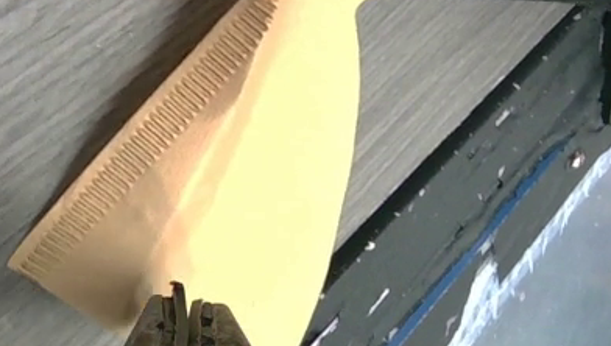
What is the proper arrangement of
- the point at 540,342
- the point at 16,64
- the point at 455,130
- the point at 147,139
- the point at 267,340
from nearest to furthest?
the point at 16,64, the point at 147,139, the point at 267,340, the point at 455,130, the point at 540,342

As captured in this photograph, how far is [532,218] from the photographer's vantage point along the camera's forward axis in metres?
0.351

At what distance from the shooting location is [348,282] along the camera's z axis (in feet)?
0.772

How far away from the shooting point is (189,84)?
141 mm

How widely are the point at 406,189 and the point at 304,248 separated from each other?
0.067 m

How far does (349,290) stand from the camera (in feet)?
0.778

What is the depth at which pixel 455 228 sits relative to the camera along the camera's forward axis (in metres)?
0.290

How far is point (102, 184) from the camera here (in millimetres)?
132

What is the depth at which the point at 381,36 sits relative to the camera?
0.202 m

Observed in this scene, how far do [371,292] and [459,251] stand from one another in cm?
6.5

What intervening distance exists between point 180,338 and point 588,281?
17.44 inches

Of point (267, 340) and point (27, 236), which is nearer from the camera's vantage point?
point (27, 236)

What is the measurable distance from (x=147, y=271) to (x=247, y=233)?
34mm

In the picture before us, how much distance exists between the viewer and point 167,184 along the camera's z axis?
5.61 inches

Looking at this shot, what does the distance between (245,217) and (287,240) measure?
22 millimetres

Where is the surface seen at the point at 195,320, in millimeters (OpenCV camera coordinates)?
(-20, 27, 121)

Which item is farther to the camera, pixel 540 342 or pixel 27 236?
pixel 540 342

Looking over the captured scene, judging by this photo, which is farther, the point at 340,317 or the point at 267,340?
the point at 340,317

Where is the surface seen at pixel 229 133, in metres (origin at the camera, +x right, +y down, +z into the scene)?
(-0.017, -0.009, 0.153)

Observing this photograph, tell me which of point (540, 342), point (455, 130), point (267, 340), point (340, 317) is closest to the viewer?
point (267, 340)

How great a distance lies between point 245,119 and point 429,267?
5.86 inches

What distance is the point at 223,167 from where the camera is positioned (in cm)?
15.6

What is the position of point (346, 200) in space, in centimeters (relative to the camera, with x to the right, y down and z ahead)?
(1.2, 0.9, 21.6)
